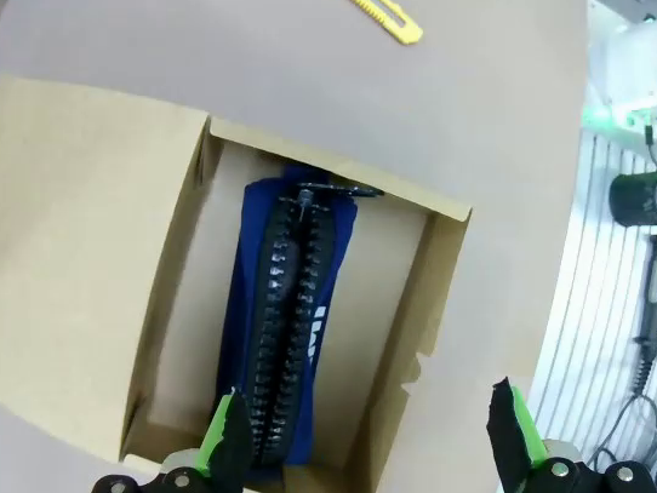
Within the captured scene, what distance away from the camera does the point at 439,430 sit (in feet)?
1.159

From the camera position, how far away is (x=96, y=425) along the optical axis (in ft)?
0.832

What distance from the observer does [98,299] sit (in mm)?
246

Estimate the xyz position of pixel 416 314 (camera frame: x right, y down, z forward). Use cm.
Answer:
(6.4, 4.9, 31.4)

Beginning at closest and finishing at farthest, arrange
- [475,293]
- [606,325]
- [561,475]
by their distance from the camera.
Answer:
[561,475]
[475,293]
[606,325]

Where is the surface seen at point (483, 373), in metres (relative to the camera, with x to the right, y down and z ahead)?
(0.132, 0.108, 0.349)

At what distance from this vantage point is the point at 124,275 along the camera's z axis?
24.2cm

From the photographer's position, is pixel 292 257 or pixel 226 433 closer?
pixel 226 433

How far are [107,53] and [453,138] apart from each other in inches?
11.40

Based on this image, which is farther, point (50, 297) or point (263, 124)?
point (263, 124)

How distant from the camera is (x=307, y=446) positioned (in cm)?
31.7

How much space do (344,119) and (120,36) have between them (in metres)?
0.199

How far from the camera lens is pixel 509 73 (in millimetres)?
321

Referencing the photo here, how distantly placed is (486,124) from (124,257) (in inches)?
11.03

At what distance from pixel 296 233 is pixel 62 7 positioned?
0.301 metres

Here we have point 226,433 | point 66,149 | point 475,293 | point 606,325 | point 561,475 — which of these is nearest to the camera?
point 561,475

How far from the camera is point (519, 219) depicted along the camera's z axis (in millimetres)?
335

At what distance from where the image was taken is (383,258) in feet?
1.098

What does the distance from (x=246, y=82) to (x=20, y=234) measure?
0.653ft

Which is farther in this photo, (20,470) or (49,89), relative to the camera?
(20,470)

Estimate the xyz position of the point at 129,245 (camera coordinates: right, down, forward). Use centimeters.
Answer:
(-11.7, -0.2, 24.1)

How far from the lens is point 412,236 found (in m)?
0.333

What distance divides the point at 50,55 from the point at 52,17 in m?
0.038
